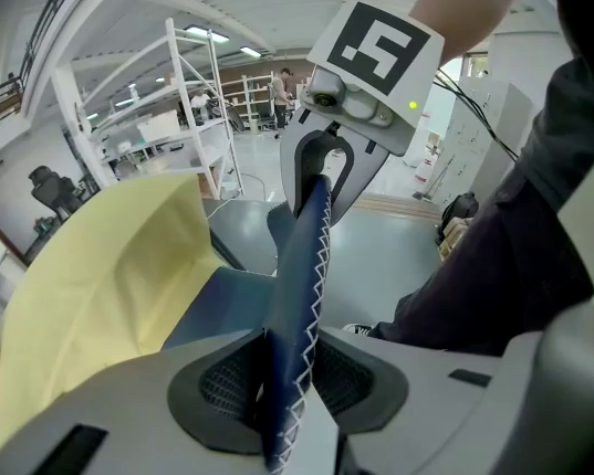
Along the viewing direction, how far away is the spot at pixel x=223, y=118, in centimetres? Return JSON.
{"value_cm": 152.3}
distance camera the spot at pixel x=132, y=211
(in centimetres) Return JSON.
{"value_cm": 31.4}
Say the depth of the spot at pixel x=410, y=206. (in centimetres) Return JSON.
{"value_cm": 192.2}
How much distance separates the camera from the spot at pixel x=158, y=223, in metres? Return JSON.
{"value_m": 0.326}
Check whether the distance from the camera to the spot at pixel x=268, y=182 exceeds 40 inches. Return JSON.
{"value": true}
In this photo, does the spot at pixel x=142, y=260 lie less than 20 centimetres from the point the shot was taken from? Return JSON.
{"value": false}
